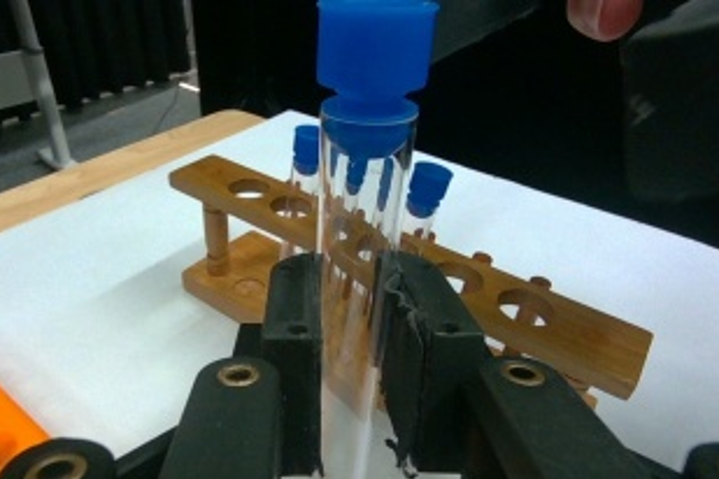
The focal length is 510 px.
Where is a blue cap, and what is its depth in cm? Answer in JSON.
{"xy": [431, 175], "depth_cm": 20.8}
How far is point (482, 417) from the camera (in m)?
0.07
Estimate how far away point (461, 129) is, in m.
1.01
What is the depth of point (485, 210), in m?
0.43
